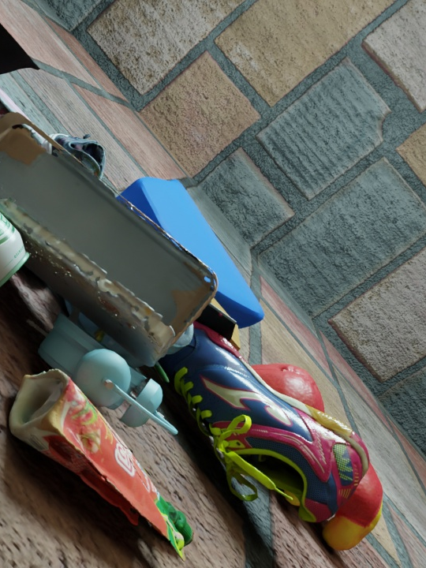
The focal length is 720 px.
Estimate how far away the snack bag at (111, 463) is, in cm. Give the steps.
Edge pixels: (14, 398), (192, 531)
True size: about 13.4 cm
Size in the image = sqrt((192 - 14)^2 + (531 - 398)^2) = 222 px
Depth = focal length * true size / size in the image = 720 * 13.4 / 222 = 43.5 cm
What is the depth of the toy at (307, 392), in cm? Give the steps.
Edge pixels: (278, 363), (354, 547)
True size: about 21.5 cm
Size in the image = sqrt((354 - 278)^2 + (547 - 363)^2) = 199 px
Depth = focal length * true size / size in the image = 720 * 21.5 / 199 = 77.8 cm
